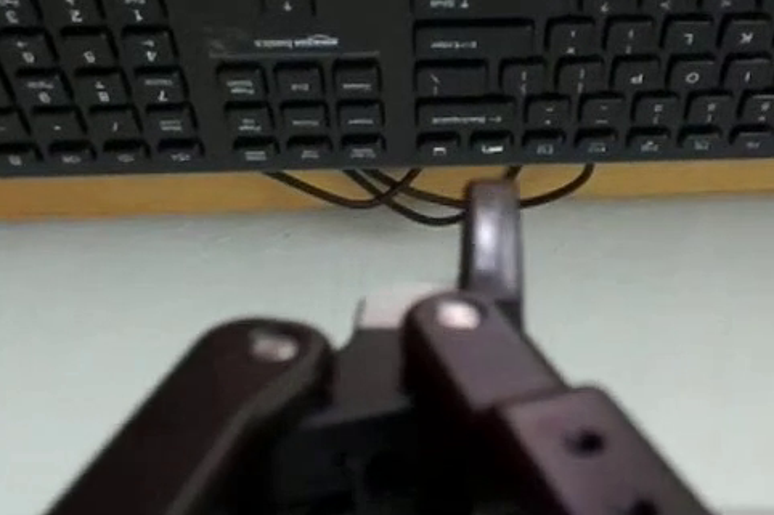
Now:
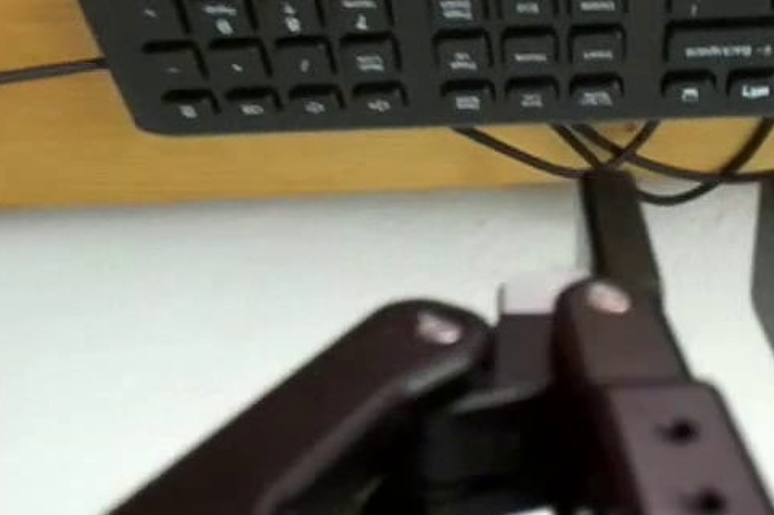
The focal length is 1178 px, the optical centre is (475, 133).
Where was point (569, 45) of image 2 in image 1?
[337, 114]
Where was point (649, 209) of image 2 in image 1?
[425, 228]
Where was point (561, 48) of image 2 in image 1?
[331, 116]
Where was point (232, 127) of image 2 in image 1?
[54, 172]
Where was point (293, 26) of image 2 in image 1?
[103, 97]
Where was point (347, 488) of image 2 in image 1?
on the gripper
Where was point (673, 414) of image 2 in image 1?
on the gripper
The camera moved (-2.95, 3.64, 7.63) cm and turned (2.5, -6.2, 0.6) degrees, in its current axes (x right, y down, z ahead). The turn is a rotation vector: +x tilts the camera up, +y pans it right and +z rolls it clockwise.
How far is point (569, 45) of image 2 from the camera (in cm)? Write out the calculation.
Match in image 1: (337, 114)
Lens distortion: small
Without the rotation = (337, 114) rotated by (-2.5, 6.2, -0.6) degrees = (465, 166)
Shift in y = 166 - 45 = 121 px
Pixels from centre = 166 - 133 = 33 px
Depth = (focal length * move down - pixels from centre * move ahead) / shift = (1178 * 3.64 - 33 * 7.63) / 121 = (4287.92 - 251.79) / 121 = 4036.13 / 121 = 33.4 cm
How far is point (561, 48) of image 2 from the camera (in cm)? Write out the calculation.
Match in image 1: (331, 116)
Lens distortion: small
Without the rotation = (331, 116) rotated by (-2.5, 6.2, -0.6) degrees = (459, 168)
Shift in y = 168 - 48 = 120 px
Pixels from centre = 168 - 133 = 35 px
Depth = (focal length * move down - pixels from centre * move ahead) / shift = (1178 * 3.64 - 35 * 7.63) / 120 = (4287.92 - 267.05) / 120 = 4020.87 / 120 = 33.5 cm
